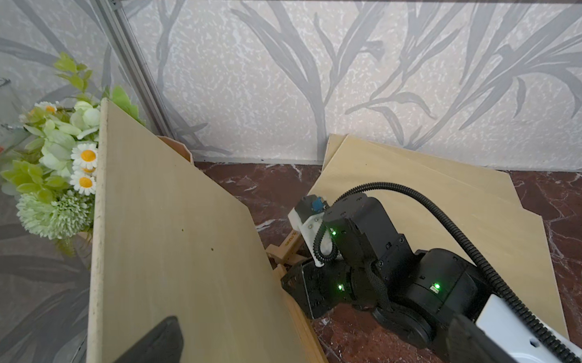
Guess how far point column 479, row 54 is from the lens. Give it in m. about 0.507 meters
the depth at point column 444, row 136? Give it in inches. about 25.3 inches
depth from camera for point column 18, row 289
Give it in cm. about 42.8 centimeters
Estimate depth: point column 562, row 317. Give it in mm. about 395 millimeters
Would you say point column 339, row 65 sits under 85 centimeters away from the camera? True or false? true
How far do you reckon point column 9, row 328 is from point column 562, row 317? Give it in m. about 0.815 meters
